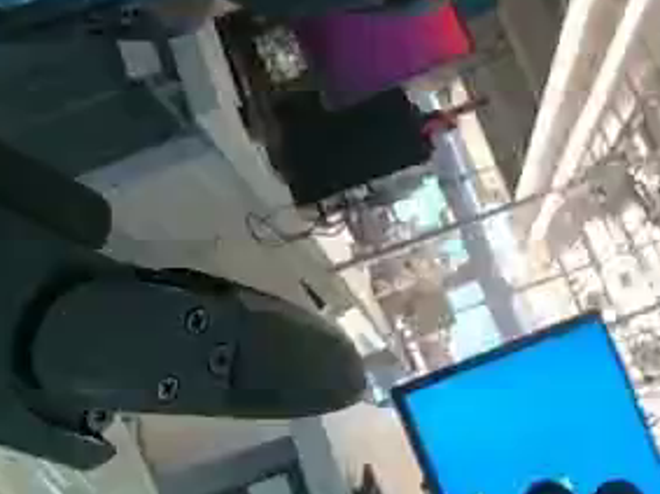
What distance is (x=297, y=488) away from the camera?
1.392 m

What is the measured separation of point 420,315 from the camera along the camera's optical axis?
5390 millimetres

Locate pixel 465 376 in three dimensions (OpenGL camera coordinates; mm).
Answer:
(214, -204, -1492)

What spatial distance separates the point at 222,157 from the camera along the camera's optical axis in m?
1.886

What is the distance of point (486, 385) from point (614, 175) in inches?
166.36

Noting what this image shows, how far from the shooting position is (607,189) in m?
5.424

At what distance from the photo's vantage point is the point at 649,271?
5.385 metres

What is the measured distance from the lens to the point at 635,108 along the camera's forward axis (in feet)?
17.641

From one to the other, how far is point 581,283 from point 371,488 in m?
4.194

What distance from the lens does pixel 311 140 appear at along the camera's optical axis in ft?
7.763

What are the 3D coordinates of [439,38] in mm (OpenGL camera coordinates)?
(260, 498, -2160)

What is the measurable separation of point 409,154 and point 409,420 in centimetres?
98.5

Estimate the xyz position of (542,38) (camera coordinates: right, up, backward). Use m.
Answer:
(1.188, 1.174, -5.113)

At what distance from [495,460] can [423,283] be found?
395.4 centimetres

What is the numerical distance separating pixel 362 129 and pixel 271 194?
318 mm

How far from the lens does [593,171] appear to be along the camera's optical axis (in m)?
5.409

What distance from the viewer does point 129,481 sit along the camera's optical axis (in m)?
0.454
